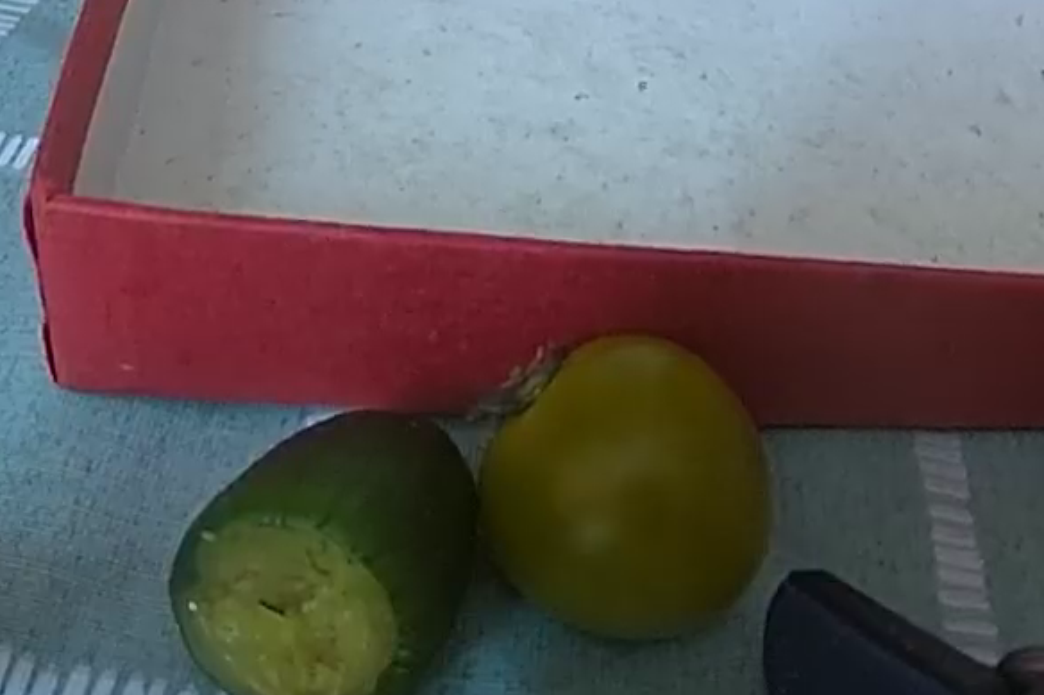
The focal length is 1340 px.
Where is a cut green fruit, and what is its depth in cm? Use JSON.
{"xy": [319, 579], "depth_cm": 13.5}
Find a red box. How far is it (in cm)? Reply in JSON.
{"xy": [984, 136], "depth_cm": 24.9}
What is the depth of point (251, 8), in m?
0.269
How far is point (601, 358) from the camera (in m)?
0.150
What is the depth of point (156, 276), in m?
0.165
